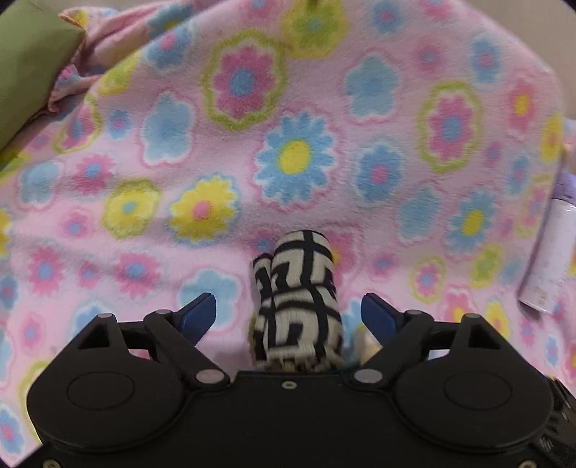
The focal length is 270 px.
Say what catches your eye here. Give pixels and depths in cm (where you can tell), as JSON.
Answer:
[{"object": "rolled black-and-cream patterned woven cloth", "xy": [298, 298]}, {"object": "pink floral fleece blanket", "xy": [295, 158], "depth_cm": 20.8}]

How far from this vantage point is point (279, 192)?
0.688ft

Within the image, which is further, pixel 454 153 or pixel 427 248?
pixel 427 248

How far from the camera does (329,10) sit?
5.76 inches

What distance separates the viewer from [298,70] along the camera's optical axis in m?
0.180

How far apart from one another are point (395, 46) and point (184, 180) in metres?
0.207

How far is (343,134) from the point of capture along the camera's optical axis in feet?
0.661

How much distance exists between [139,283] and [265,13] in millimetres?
228

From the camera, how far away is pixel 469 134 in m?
0.189

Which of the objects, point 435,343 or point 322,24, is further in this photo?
point 322,24

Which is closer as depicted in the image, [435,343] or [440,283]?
[435,343]

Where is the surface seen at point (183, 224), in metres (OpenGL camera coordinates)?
(-0.086, 0.008, -0.204)

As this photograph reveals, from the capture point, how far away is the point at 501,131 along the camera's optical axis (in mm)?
183

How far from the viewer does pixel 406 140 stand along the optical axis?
0.197 meters

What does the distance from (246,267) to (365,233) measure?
0.352 ft

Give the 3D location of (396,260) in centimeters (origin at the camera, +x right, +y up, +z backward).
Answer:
(10.2, -2.5, -24.4)

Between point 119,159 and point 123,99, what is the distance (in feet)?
0.188

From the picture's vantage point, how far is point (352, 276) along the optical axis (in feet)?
0.793
